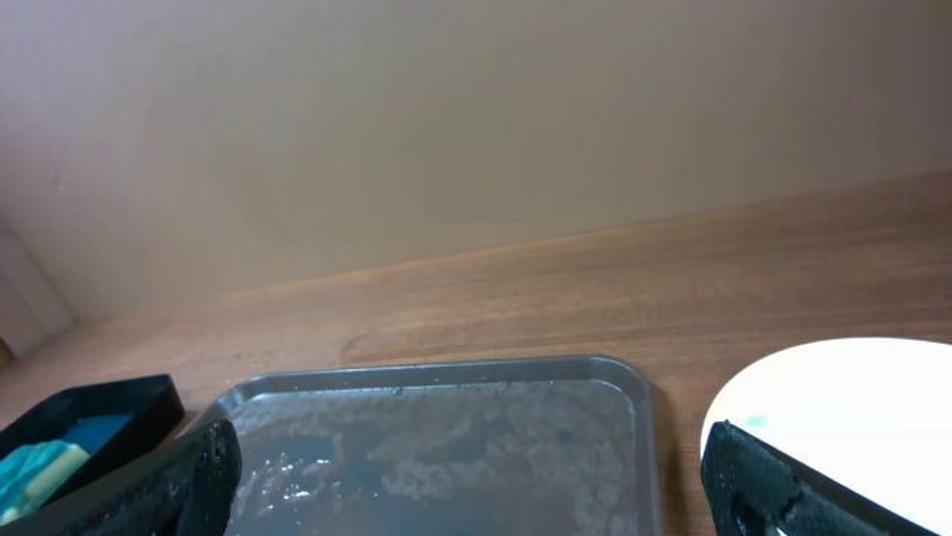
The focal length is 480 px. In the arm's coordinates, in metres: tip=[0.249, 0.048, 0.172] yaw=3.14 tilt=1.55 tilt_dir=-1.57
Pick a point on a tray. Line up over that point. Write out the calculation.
Tray: pixel (446, 402)
Spot straight below the gripper: below the picture
Gap right in the picture ≈ -0.073 m
Gap up in the picture ≈ 0.232 m
Picture right, in the arm's axes = (cos(yaw), sin(yaw)) = (cos(3.14), sin(3.14)) = (-1.000, 0.002)
Picture up, in the arm's axes = (-sin(yaw), cos(yaw)) = (-0.002, -1.000)
Move = gap right × picture right + gap up × picture up = -0.073 × (-1.000, 0.002) + 0.232 × (-0.002, -1.000) = (0.073, -0.232) m
Goal = tip + move = (0.249, 0.048) + (0.073, -0.232) = (0.322, -0.184) m
Distance to move = √(0.073² + (-0.232)²) = 0.243 m
Lined up before moving (within 0.02 m)? 0.243 ≥ 0.02, so no
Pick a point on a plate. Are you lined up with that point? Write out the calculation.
Plate: pixel (848, 395)
Spot straight below the gripper: below the picture
Gap right in the picture ≈ 0.181 m
Gap up in the picture ≈ 0.152 m
Picture right, in the arm's axes = (cos(yaw), sin(yaw)) = (cos(3.14), sin(3.14)) = (-1.000, 0.002)
Picture up, in the arm's axes = (-sin(yaw), cos(yaw)) = (-0.002, -1.000)
Move = gap right × picture right + gap up × picture up = 0.181 × (-1.000, 0.002) + 0.152 × (-0.002, -1.000) = (-0.181, -0.152) m
Goal = tip + move = (0.249, 0.048) + (-0.181, -0.152) = (0.068, -0.104) m
Distance to move = √((-0.181)² + (-0.152)²) = 0.236 m
Lined up (within 0.02 m)? 0.236 ≥ 0.02, so no
